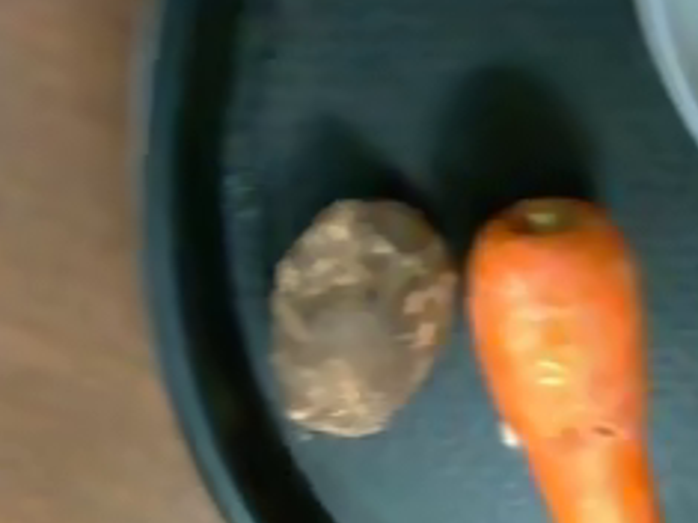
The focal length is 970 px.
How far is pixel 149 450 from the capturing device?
0.755 ft

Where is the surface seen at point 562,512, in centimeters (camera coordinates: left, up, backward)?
(-4.8, -5.6, -21.3)

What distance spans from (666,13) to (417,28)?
0.045 metres

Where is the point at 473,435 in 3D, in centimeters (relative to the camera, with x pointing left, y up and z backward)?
(-3.0, -4.2, -22.9)

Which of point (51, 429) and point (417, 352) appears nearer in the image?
point (417, 352)

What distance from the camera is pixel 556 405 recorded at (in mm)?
190

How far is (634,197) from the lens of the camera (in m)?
0.204

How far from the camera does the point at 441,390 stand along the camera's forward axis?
0.731ft

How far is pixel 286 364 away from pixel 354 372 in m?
0.016

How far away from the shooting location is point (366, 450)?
228 millimetres

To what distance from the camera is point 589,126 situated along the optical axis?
7.76 inches

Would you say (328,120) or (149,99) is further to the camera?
(328,120)

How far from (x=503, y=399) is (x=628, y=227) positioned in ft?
0.152

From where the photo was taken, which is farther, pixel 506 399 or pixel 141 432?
pixel 141 432

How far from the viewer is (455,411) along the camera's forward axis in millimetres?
226

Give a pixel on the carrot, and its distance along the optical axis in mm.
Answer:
(580, 417), 191 mm

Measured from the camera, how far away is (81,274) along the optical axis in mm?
209
